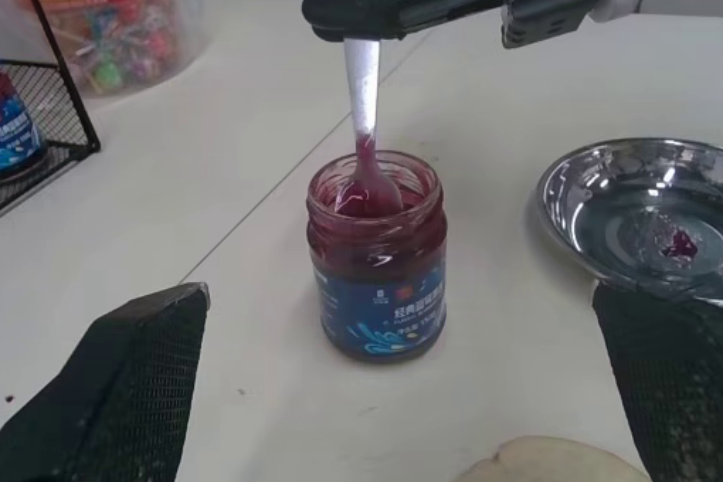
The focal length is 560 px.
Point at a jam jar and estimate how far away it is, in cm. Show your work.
Location: (379, 267)
Opposite edges: (311, 256), (444, 256)
Apparent size = 444 − 311 = 133 px
True size ≈ 5.2 cm
Distance = focal length × true size ÷ apparent size = 560 × 5.2 ÷ 133 = 21.9 cm
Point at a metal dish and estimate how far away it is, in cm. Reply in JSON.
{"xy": [703, 221], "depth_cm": 28.9}
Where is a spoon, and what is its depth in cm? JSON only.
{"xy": [370, 196], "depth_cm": 21.8}
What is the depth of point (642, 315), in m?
0.086
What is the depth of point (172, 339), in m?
0.083
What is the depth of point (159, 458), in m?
0.077
